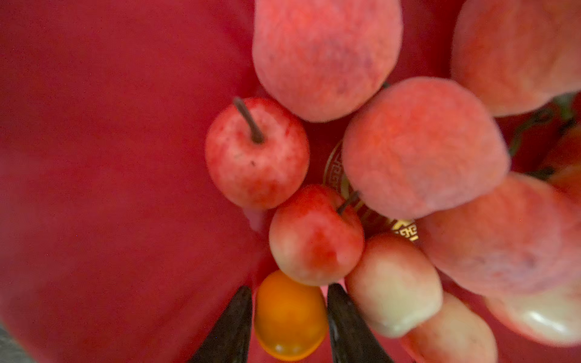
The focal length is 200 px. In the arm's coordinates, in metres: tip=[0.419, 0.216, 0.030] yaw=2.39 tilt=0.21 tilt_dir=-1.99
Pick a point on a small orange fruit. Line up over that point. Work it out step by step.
Small orange fruit: at (289, 316)
Going straight down, the gripper lands at: (290, 296)
Gap right in the image ≈ 0.000 m
Gap up in the image ≈ 0.004 m
Image right, in the arm's axes = (cos(yaw), sin(yaw)) = (cos(2.39), sin(2.39)) = (-0.731, 0.683)
Image up, in the arm's axes = (-sin(yaw), cos(yaw)) = (-0.683, -0.731)
Move = gap right · image right + gap up · image up = 0.000 · (-0.731, 0.683) + 0.004 · (-0.683, -0.731) = (-0.003, -0.003) m
Goal = tip + move = (0.419, 0.216) + (-0.003, -0.003) = (0.416, 0.213) m
Distance to move = √((-0.003)² + (-0.003)²) = 0.004 m
Lined up to begin with (within 0.02 m)? 0.004 < 0.02, so yes
